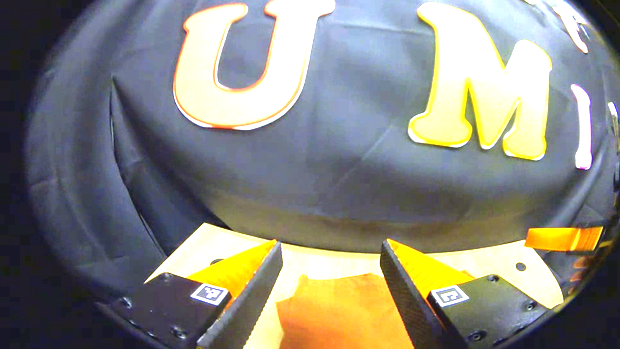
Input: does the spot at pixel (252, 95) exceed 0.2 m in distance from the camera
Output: Yes.
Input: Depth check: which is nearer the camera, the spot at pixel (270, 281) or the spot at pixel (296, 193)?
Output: The spot at pixel (270, 281).
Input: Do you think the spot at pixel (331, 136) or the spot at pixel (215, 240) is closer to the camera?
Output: The spot at pixel (331, 136).
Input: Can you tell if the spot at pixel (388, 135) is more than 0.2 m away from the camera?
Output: Yes.
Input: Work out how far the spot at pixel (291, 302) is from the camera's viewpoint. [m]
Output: 0.301 m.
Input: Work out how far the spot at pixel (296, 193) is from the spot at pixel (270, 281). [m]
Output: 0.229 m.
